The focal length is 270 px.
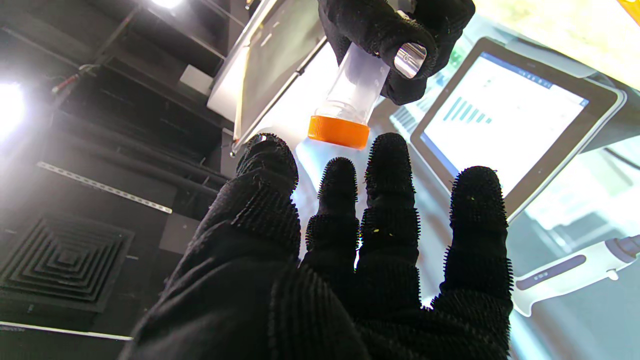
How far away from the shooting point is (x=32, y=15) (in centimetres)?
249.8

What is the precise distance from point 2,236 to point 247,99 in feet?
5.221

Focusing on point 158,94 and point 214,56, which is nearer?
point 158,94

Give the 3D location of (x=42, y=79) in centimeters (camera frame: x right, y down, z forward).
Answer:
(-231.2, -83.8, 224.7)

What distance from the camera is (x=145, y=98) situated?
2.803m

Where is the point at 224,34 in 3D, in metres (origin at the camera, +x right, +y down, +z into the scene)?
(-1.356, -2.122, 3.977)

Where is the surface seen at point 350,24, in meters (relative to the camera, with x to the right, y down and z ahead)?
(0.016, -0.076, 0.133)

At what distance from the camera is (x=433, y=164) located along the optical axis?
2.503 ft

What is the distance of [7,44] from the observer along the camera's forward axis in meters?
2.254

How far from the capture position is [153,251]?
201.6 centimetres

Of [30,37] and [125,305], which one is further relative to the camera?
[30,37]

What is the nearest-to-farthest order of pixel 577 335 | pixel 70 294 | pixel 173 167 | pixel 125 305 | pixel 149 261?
pixel 577 335 → pixel 70 294 → pixel 125 305 → pixel 149 261 → pixel 173 167

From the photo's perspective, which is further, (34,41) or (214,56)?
(214,56)

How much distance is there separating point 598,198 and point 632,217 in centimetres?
5.4

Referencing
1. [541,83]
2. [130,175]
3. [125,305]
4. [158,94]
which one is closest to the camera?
[541,83]

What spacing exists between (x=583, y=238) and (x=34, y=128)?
3.042 m

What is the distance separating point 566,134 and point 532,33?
22.3 cm

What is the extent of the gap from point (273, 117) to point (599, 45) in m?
1.326

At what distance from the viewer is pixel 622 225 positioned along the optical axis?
0.458 m

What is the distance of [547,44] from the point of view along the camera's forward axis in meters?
0.549

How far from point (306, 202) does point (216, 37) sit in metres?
3.697

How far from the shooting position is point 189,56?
3596 millimetres

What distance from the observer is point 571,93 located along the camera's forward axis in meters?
0.596
